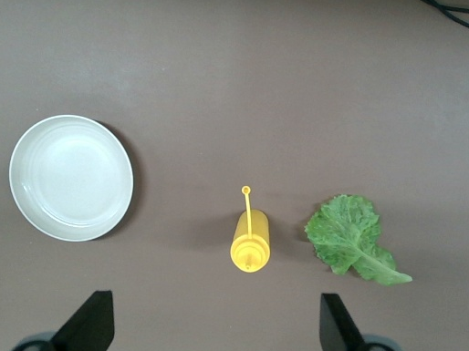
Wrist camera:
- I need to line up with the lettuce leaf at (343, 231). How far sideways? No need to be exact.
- 0.17 m right
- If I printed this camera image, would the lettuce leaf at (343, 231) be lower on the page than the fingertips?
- no
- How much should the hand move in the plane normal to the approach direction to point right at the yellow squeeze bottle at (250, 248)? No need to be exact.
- 0.02 m right / 0.06 m down
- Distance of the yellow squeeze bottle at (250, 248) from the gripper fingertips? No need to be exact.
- 0.25 m
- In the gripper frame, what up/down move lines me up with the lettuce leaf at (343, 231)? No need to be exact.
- 0.07 m down
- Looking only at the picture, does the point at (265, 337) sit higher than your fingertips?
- no
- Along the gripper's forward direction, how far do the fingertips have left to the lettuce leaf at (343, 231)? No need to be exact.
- 0.37 m
